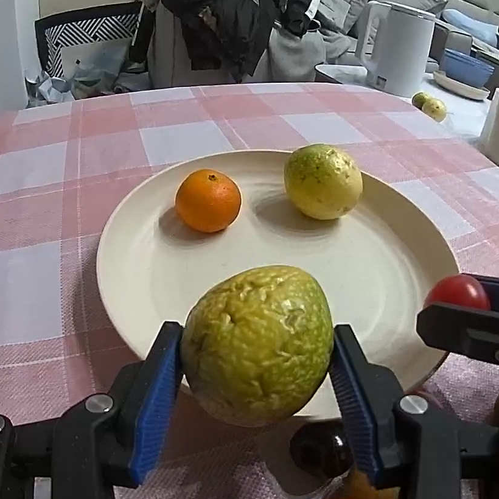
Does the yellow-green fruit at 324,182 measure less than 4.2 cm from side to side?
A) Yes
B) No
B) No
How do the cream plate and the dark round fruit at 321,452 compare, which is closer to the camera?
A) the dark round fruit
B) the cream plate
A) the dark round fruit
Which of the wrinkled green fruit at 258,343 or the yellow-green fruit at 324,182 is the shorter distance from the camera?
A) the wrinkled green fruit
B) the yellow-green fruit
A) the wrinkled green fruit
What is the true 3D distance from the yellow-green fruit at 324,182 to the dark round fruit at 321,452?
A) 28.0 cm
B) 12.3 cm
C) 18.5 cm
C) 18.5 cm
